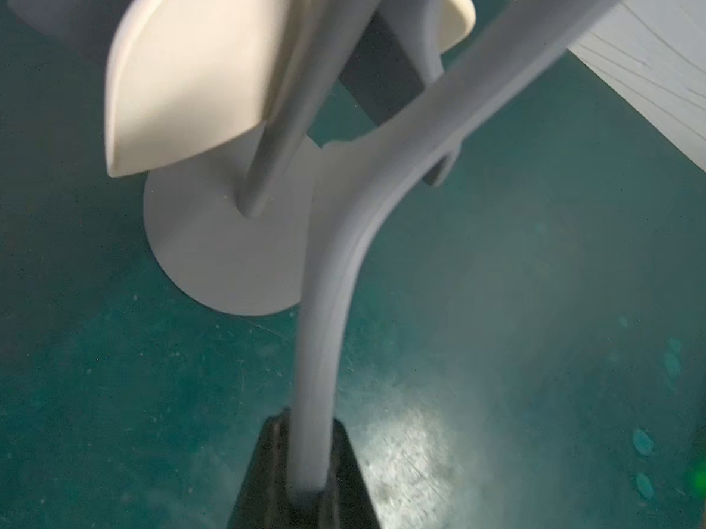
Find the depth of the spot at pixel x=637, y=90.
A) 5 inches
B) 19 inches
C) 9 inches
B) 19 inches
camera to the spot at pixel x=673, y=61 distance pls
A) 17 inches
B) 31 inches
A) 17 inches
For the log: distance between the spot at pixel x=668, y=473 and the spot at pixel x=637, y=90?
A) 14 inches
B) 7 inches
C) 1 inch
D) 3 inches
A) 14 inches
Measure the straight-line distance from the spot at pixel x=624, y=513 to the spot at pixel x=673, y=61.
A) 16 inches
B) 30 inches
A) 16 inches
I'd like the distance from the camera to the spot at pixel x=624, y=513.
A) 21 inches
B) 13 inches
B) 13 inches
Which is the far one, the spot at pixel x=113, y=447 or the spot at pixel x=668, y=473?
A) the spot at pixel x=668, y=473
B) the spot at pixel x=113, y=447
A) the spot at pixel x=668, y=473
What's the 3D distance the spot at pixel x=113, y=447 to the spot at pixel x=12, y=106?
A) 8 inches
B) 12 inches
A) 8 inches
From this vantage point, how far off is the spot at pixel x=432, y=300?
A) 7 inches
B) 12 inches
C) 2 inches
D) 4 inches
B) 12 inches
